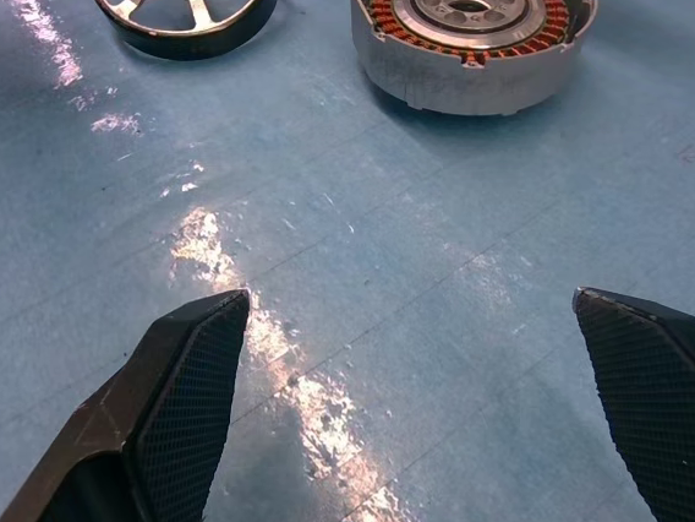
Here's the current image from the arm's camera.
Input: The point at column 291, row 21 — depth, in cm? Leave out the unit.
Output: 24.4
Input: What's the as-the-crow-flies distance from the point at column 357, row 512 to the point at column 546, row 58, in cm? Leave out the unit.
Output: 17.0
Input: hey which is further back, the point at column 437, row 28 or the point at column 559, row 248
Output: point at column 437, row 28
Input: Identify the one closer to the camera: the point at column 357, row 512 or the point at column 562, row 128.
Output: point at column 357, row 512
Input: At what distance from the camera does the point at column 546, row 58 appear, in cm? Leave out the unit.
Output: 18.2
